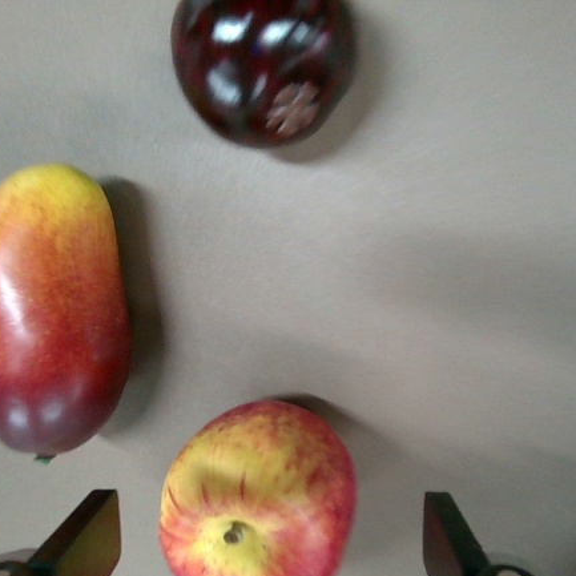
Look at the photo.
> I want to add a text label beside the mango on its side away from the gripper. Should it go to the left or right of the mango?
left
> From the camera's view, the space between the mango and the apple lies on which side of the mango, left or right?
right
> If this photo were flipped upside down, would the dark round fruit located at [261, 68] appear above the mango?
no
